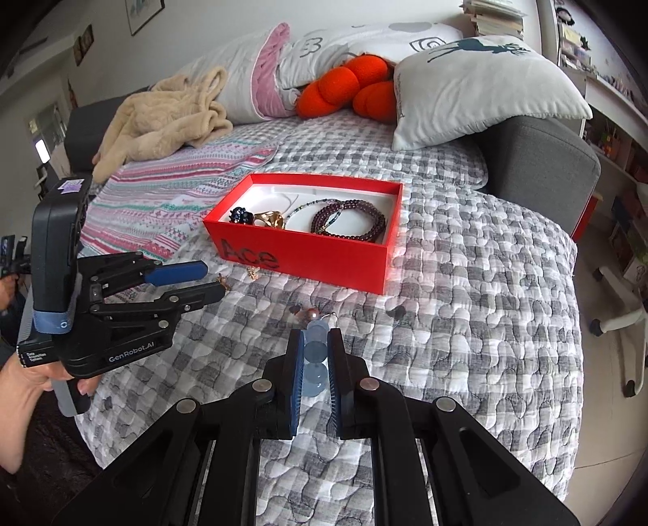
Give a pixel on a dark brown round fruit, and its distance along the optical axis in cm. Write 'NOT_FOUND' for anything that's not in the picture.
NOT_FOUND
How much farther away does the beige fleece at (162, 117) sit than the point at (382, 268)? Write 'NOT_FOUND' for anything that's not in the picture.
58.6 centimetres.
